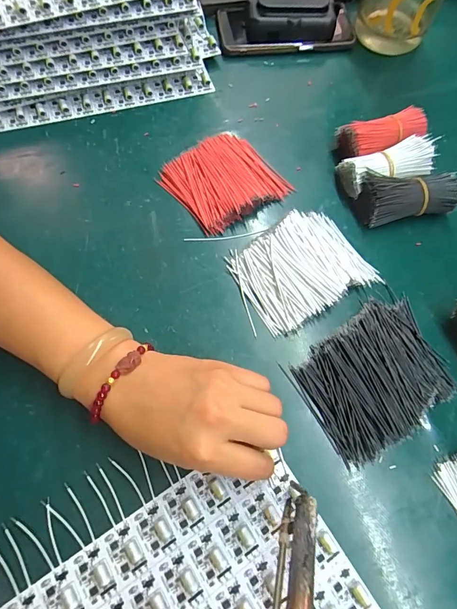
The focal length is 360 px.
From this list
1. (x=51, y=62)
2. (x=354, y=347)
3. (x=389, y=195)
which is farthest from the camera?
(x=51, y=62)

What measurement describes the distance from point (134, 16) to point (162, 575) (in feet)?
1.631

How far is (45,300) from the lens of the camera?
0.256 m

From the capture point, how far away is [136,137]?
0.381 metres

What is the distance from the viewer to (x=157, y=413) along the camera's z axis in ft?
0.734

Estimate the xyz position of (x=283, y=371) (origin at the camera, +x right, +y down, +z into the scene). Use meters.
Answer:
(0.046, 0.056, 0.300)

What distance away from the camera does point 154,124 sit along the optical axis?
392 millimetres

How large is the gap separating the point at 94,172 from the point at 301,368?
277mm

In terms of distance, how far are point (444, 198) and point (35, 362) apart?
37.6 cm

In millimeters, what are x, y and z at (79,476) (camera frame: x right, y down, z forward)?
(-107, 123, 260)

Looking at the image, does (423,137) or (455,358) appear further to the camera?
(423,137)

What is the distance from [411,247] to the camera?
34.8 cm

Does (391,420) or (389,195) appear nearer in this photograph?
(391,420)

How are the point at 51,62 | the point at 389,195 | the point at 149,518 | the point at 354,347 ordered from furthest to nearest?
the point at 51,62 > the point at 389,195 > the point at 354,347 > the point at 149,518

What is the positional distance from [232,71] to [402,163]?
0.228 m

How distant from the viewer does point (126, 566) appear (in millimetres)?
245

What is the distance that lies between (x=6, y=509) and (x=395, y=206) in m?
0.395

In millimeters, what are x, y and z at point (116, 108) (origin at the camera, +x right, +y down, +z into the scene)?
(-124, -216, 398)

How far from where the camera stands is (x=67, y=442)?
0.270 metres

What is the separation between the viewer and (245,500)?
0.863 feet

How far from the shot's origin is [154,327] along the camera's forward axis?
0.308 meters

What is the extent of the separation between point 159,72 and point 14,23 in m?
0.138

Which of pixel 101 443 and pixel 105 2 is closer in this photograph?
pixel 101 443
